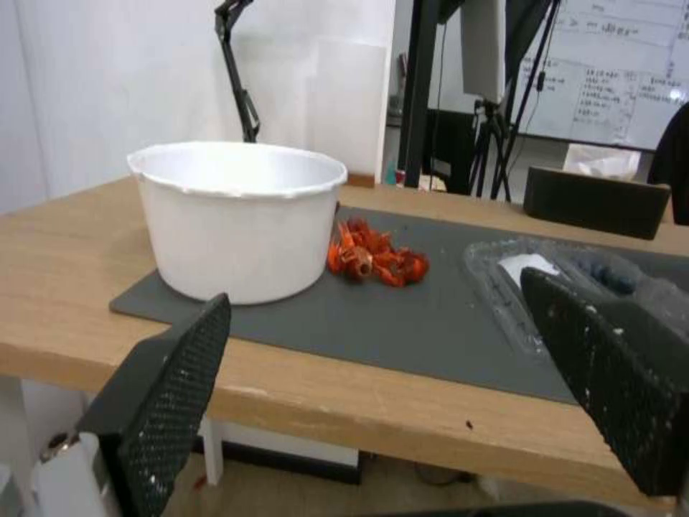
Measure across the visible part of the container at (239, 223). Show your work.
True size ~ 17.4 cm
Opposite edges: (146, 218), (331, 228)
Size in the image = sqrt((331 - 146)**2 + (228 - 218)**2) = 185 px
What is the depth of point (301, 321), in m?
0.323
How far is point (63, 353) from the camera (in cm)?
26.2
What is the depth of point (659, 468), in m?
0.068
